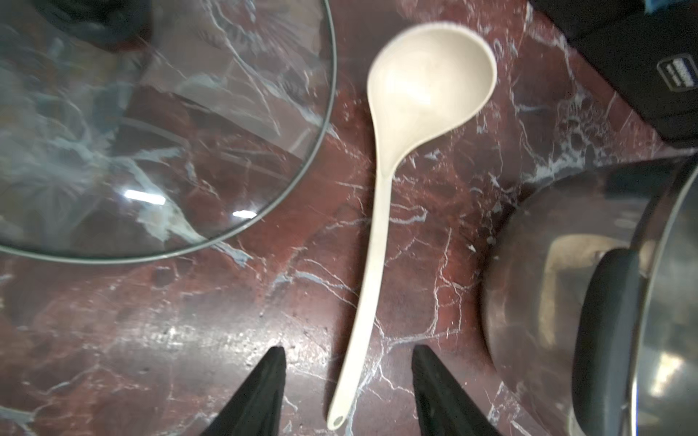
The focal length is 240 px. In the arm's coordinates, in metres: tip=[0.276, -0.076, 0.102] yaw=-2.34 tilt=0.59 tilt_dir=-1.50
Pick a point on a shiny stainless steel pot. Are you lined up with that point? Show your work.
Shiny stainless steel pot: at (590, 298)
Spot straight below the gripper: (298, 286)
Offset right in the picture ~ 0.102 m
Offset up in the picture ~ 0.015 m, ignoring height (the point only appears below the landing spot because of the viewpoint)
Picture right, in the arm's axes = (cos(yaw), sin(yaw)) = (cos(-2.34), sin(-2.34)) = (-0.696, -0.718)
Picture up, in the arm's axes = (-sin(yaw), cos(yaw)) = (0.718, -0.696)
Move = offset right * picture right + offset up * picture up = 0.102 * (-0.696, -0.718) + 0.015 * (0.718, -0.696) = (-0.060, -0.084) m
Target = tip + move = (0.276, -0.076) + (-0.060, -0.084) = (0.216, -0.160) m
Length of the move = sqrt((-0.060)**2 + (-0.084)**2) = 0.103 m
Lined up (within 0.02 m)? 0.103 >= 0.02, so no
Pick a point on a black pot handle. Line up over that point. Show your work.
Black pot handle: at (612, 300)
Spot straight below the gripper: (298, 286)
Offset right in the picture ~ 0.104 m
Offset up in the picture ~ 0.017 m, ignoring height (the point only appears below the landing spot because of the viewpoint)
Picture right, in the arm's axes = (cos(yaw), sin(yaw)) = (cos(-2.34), sin(-2.34)) = (-0.696, -0.718)
Picture up, in the arm's axes = (-sin(yaw), cos(yaw)) = (0.718, -0.696)
Move = offset right * picture right + offset up * picture up = 0.104 * (-0.696, -0.718) + 0.017 * (0.718, -0.696) = (-0.060, -0.087) m
Target = tip + move = (0.276, -0.076) + (-0.060, -0.087) = (0.216, -0.163) m
Length of the move = sqrt((-0.060)**2 + (-0.087)**2) = 0.106 m
Already lined up (within 0.02 m)? 0.106 >= 0.02, so no
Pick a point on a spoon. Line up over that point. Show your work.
Spoon: at (432, 75)
Spot straight below the gripper: (298, 286)
Offset right in the picture ~ 0.077 m
Offset up in the picture ~ 0.133 m
Picture right, in the arm's axes = (cos(yaw), sin(yaw)) = (cos(-2.34), sin(-2.34)) = (-0.696, -0.718)
Picture up, in the arm's axes = (-sin(yaw), cos(yaw)) = (0.718, -0.696)
Move = offset right * picture right + offset up * picture up = 0.077 * (-0.696, -0.718) + 0.133 * (0.718, -0.696) = (0.042, -0.148) m
Target = tip + move = (0.276, -0.076) + (0.042, -0.148) = (0.318, -0.224) m
Length of the move = sqrt(0.042**2 + (-0.148)**2) = 0.154 m
Already lined up (within 0.02 m)? 0.154 >= 0.02, so no
